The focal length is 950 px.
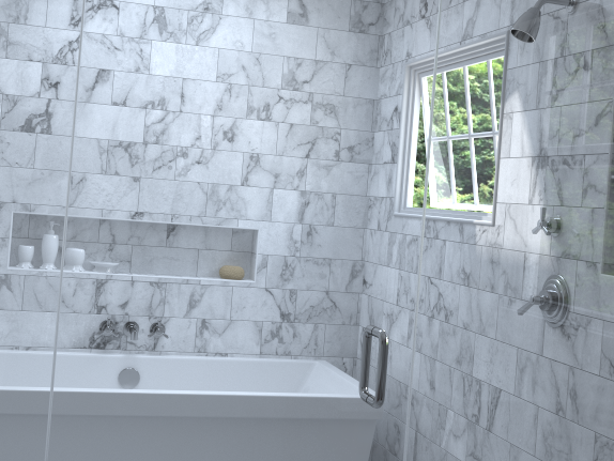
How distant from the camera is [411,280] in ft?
19.9

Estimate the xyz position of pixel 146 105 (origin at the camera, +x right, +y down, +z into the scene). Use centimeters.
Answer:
(-112, -87, 657)

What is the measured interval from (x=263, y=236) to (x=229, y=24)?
1.70 m

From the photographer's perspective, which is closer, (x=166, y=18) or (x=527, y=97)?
(x=527, y=97)

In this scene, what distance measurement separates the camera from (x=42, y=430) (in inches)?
196

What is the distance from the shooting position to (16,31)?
21.7ft

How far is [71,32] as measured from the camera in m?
6.68

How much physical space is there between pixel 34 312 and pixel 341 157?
2.38m

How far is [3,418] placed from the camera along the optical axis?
4.98 metres

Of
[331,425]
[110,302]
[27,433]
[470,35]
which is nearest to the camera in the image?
[27,433]

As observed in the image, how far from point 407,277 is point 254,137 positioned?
1.50 m

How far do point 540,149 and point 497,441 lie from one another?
1.83 meters

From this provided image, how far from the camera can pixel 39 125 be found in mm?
6382

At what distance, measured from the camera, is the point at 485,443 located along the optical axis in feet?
17.1

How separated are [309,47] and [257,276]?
6.20 ft

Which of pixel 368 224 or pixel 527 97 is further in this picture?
pixel 368 224

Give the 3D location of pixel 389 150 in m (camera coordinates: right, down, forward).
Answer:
(0.59, -0.57, 6.75)

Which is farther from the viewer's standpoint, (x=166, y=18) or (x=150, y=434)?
(x=166, y=18)

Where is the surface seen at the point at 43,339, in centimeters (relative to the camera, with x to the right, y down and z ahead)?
(-162, 67, 585)

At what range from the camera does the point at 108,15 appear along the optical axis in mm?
6791

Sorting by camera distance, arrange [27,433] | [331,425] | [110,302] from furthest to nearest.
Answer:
[110,302] → [331,425] → [27,433]

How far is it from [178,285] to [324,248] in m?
1.05

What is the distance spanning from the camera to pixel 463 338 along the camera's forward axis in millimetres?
5567
